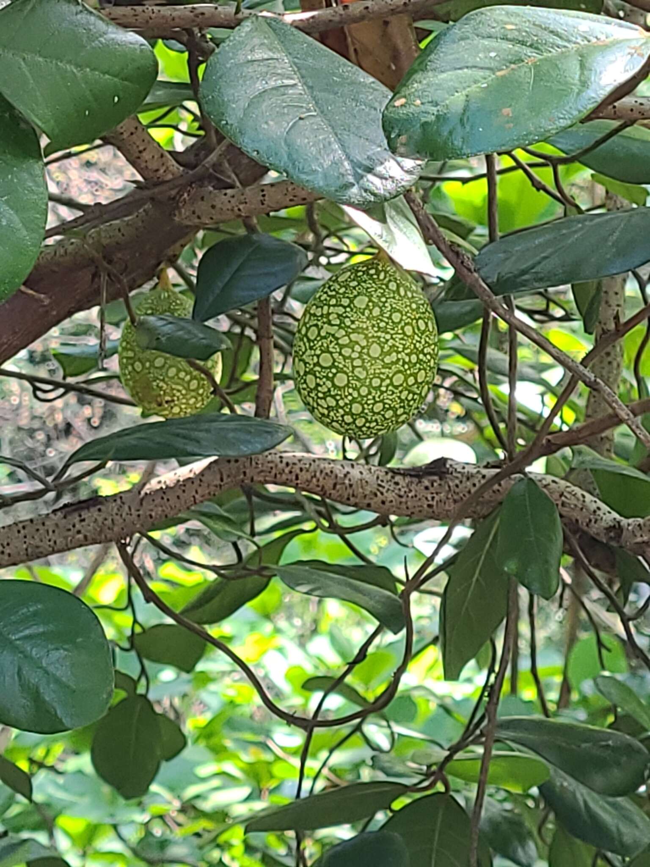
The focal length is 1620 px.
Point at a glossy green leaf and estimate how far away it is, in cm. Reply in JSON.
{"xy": [186, 439], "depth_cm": 61.0}
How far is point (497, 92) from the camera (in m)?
0.41
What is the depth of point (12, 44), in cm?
45.5
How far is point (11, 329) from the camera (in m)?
0.70
